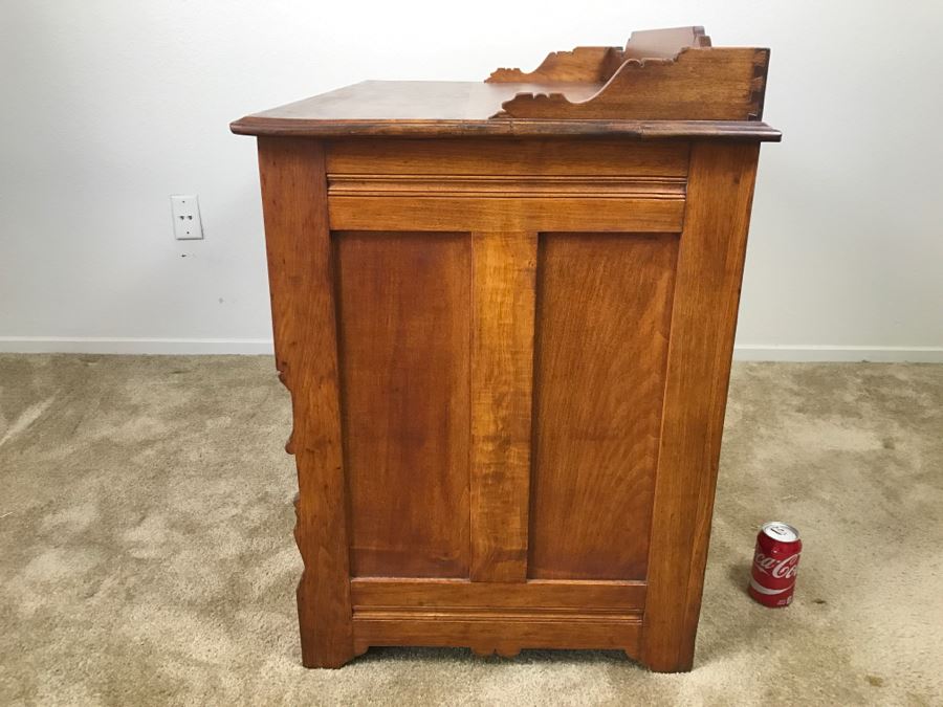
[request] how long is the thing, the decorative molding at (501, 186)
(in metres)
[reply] about 0.37 m
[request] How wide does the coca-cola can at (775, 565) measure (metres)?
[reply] about 0.06 m
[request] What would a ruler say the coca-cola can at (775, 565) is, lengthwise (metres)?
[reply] about 0.11 m
